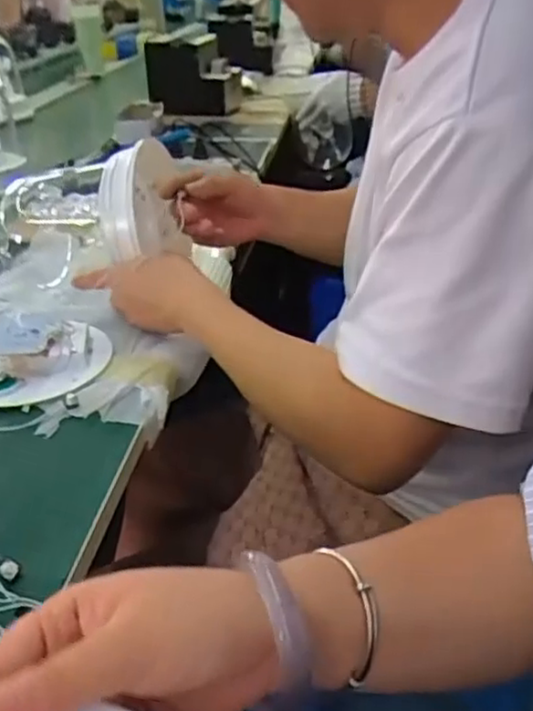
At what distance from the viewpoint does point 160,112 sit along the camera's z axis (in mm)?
1297

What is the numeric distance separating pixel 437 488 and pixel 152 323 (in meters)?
0.291

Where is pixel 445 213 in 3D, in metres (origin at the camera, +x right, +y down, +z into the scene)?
(0.103, -0.081, 0.403)

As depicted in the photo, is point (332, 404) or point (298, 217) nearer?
point (332, 404)

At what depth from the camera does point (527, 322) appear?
41.7cm

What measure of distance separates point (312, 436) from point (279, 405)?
1.30 inches

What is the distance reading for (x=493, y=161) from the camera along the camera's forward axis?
383 mm

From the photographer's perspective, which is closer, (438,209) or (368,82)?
(438,209)

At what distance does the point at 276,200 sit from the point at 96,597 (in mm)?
531

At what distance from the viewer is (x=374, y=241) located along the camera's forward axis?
0.451m

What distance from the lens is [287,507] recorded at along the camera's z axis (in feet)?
2.164

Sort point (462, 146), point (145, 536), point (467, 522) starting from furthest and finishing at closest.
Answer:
1. point (145, 536)
2. point (462, 146)
3. point (467, 522)

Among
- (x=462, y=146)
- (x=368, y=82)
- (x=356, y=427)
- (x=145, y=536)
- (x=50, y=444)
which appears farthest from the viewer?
(x=368, y=82)

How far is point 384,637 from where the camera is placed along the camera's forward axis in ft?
0.934

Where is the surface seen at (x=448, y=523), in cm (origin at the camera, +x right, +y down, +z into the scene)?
(9.2, 8.5, 33.8)

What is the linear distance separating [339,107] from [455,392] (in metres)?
1.040

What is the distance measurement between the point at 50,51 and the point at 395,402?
2.212 m

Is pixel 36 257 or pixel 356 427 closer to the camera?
pixel 356 427

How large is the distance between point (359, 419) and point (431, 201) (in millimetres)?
148

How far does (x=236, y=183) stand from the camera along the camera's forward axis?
67.1 cm

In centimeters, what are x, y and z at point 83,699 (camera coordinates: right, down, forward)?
(-6.1, 11.4, 21.8)

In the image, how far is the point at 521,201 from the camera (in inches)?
15.43

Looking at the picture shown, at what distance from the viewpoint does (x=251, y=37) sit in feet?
6.064
